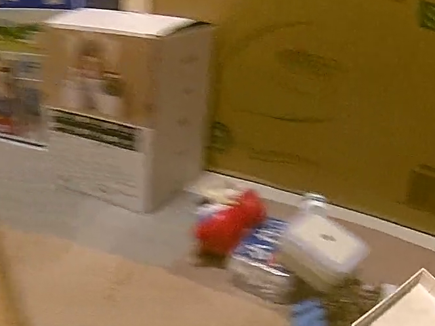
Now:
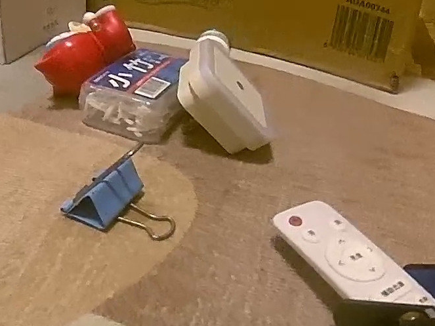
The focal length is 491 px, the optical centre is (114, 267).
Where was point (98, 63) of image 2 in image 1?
[240, 233]
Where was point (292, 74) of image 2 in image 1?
[374, 230]
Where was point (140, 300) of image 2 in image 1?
out of view
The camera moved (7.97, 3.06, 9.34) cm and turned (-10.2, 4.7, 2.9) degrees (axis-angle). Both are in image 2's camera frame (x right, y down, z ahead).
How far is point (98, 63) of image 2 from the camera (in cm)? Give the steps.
In image 1: (240, 233)
Lens distortion: too large to triangulate
Depth by eye: about 30.4 cm
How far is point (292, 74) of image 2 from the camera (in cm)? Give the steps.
In image 1: (374, 230)
Lens distortion: too large to triangulate
Depth by eye: about 38.3 cm
